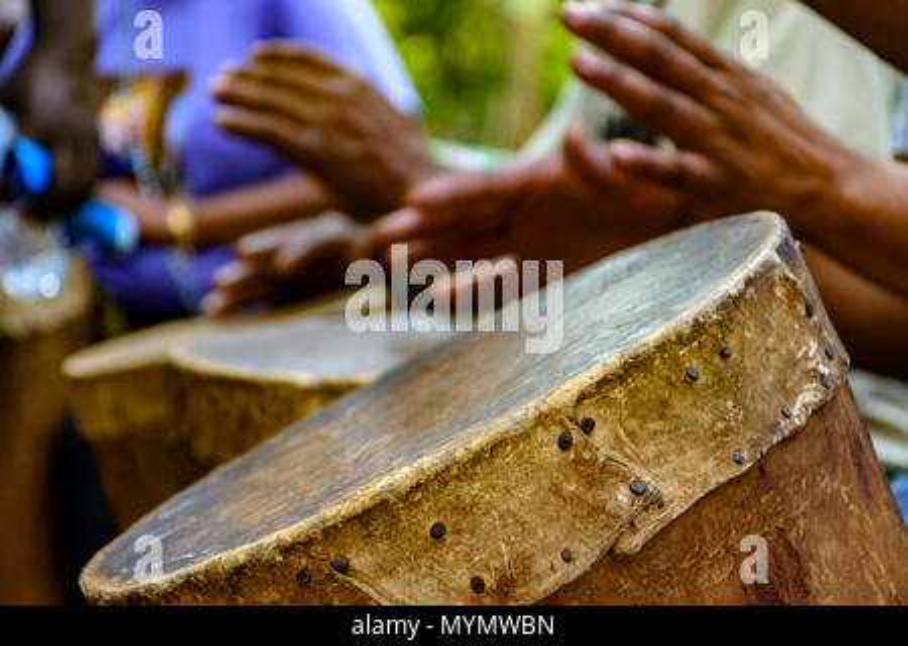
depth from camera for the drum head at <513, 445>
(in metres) Approximately 0.544 m.
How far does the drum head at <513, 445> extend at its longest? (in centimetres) Approximately 31.0 cm.
